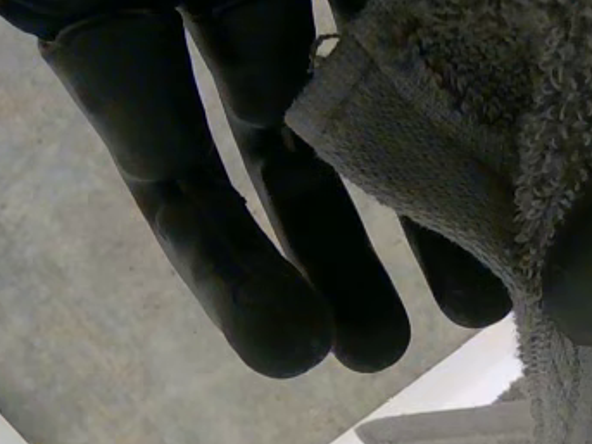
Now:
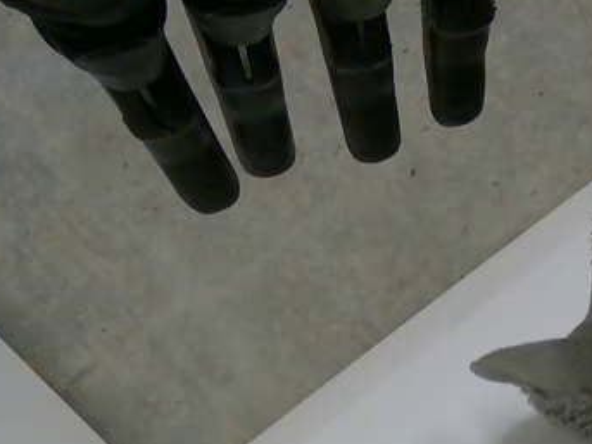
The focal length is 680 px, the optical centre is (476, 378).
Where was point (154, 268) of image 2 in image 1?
[152, 359]
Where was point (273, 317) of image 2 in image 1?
[258, 402]
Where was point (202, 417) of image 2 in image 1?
out of view
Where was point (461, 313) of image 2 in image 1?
[429, 405]
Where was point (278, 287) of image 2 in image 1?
[264, 376]
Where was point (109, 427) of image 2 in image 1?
out of view
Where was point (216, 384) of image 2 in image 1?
out of view
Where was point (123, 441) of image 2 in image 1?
out of view
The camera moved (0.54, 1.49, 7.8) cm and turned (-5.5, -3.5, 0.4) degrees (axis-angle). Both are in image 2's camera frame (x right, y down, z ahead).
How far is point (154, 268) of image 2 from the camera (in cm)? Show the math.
Same point in image 1: (152, 359)
Lens distortion: small
With the camera's turn undone = (152, 359) rotated by (5.5, 3.5, -0.4) degrees = (199, 297)
Shift in x = 199 − 154 = 45 px
Pixels from centre = 199 − 476 = -277 px
Depth = (focal length × move right − pixels from centre × move ahead) ÷ shift = (680 × 0.54 − (-277) × 7.8) ÷ 45 = (367.2 − (-2160.6)) ÷ 45 = 2527.8 ÷ 45 = 56.2 cm
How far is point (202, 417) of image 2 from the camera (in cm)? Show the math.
Same point in image 1: out of view, so can't triangulate
Depth ≈ 60.5 cm
